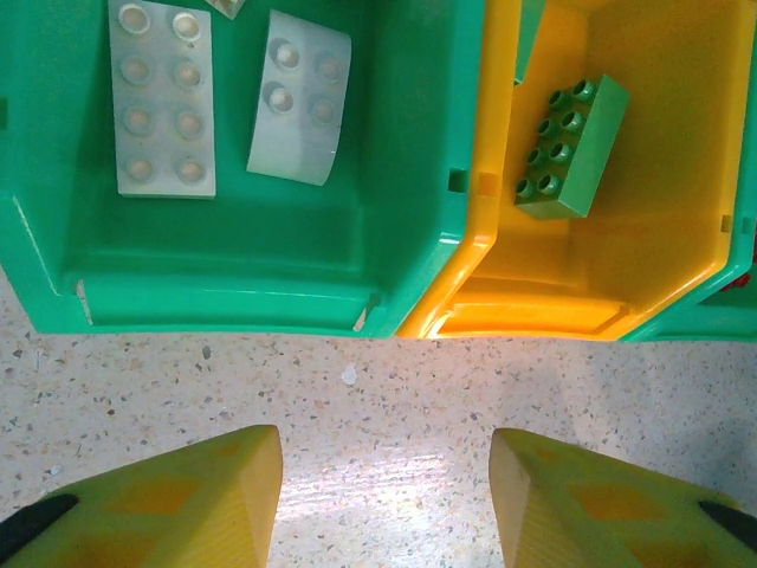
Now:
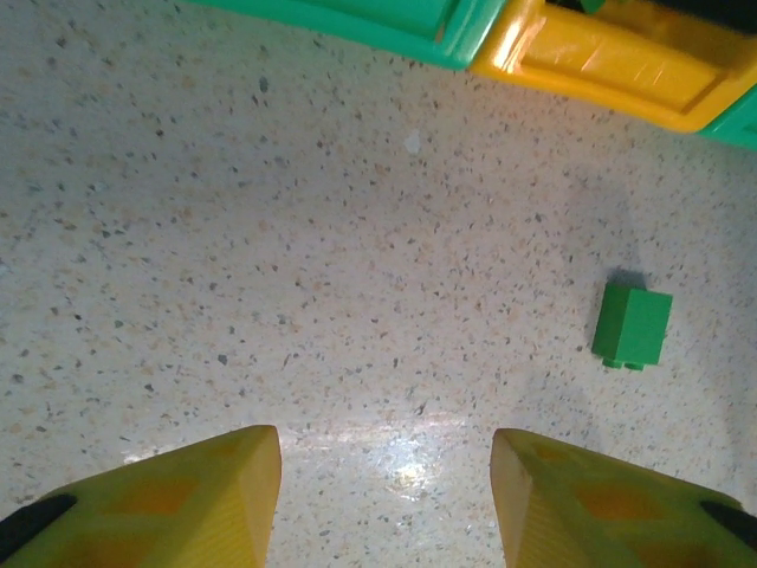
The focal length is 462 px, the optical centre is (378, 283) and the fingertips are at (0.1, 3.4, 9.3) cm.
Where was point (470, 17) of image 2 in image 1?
[386, 312]
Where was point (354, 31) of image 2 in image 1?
[282, 331]
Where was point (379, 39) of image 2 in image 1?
[309, 331]
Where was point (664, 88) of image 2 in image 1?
[573, 321]
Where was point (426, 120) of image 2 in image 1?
[361, 352]
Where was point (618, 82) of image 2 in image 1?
[532, 324]
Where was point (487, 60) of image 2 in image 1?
[410, 332]
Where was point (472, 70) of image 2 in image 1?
[397, 337]
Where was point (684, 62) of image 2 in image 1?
[588, 305]
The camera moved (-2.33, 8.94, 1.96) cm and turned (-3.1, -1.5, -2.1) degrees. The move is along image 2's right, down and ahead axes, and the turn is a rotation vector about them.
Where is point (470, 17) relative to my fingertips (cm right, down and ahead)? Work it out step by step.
Same point in image 1: (386, 312)
Lens distortion: small
Corrected for the turn = (386, 312) rotated by (3.1, 1.5, 2.1) degrees = (397, 287)
Disparity in y = 287 - 17 = 270 px
Pixels from centre = 287 - 283 = 4 px
Depth = (focal length * move down - pixels from centre * move ahead) / disparity = (462 * 8.94 - 4 * 1.96) / 270 = (4130.28 - 7.84) / 270 = 4122.44 / 270 = 15.3 cm
Right of the camera = (x - centre x) * depth / focal length = (470 - 378) * 15.3 / 462 = 3.0 cm
Down from the camera = (y - centre y) * depth / focal length = (17 - 283) * 15.3 / 462 = -8.8 cm
From the fingertips = (right, down, depth) - fingertips = (3.0, -8.8, 15.3) - (0.1, 3.4, 9.3) = (2.9, -12.2, 6.0) cm
Would closing now pinch that exact spot? no
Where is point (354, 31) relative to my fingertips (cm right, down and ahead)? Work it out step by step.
Same point in image 1: (282, 331)
Lens distortion: small
Corrected for the turn = (282, 331) rotated by (3.1, 1.5, 2.1) degrees = (294, 302)
Disparity in y = 302 - 31 = 271 px
Pixels from centre = 302 - 283 = 19 px
Depth = (focal length * move down - pixels from centre * move ahead) / disparity = (462 * 8.94 - 19 * 1.96) / 271 = (4130.28 - 37.24) / 271 = 4093.04 / 271 = 15.1 cm
Right of the camera = (x - centre x) * depth / focal length = (354 - 378) * 15.1 / 462 = -0.8 cm
Down from the camera = (y - centre y) * depth / focal length = (31 - 283) * 15.1 / 462 = -8.2 cm
From the fingertips = (right, down, depth) - fingertips = (-0.8, -8.2, 15.1) - (0.1, 3.4, 9.3) = (-0.9, -11.6, 5.8) cm
Would closing now pinch that exact spot? no
